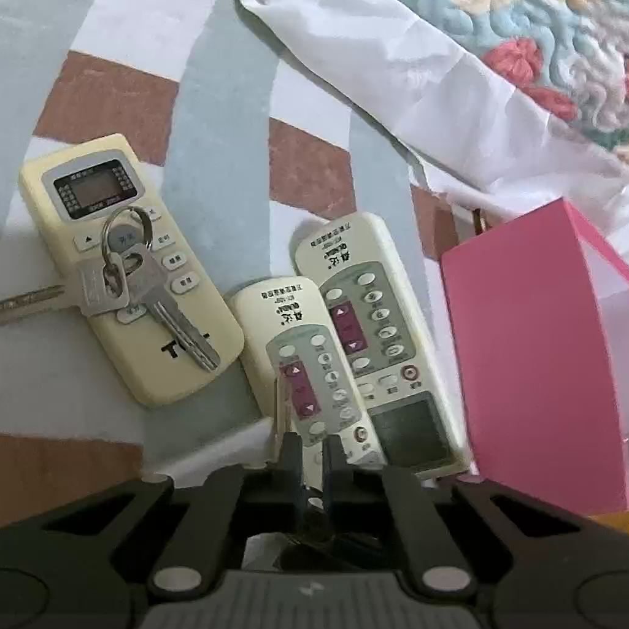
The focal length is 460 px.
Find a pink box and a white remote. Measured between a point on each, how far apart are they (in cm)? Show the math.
Pink box: pixel (564, 377), depth ≈ 24.7 cm
White remote: pixel (356, 266), depth ≈ 22.6 cm
Offset across the image ≈ 14.4 cm
Depth offset = 24.7 - 22.6 = 2.1 cm
Distance = √(offset across the image² + depth offset²) = √(14.4² + 2.1²) = 14.6 cm
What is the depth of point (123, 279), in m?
0.17
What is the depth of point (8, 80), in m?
0.17
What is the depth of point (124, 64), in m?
0.21
